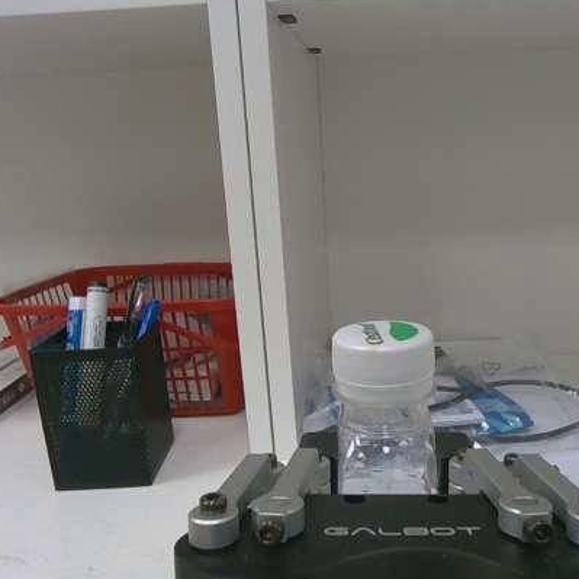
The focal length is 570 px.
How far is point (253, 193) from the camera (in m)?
0.394
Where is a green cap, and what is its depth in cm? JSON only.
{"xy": [383, 353], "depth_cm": 17.7}
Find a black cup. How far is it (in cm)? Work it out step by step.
Position in the image: (99, 408)
Edges: (41, 418), (168, 394)
Apparent size = sqrt((168 - 41)^2 + (418 - 394)^2) = 129 px
Physical size: about 9.2 cm
Distance = focal length * physical size / apparent size = 570 * 9.2 / 129 = 40.7 cm
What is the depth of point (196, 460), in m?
0.454
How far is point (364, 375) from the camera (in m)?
0.180
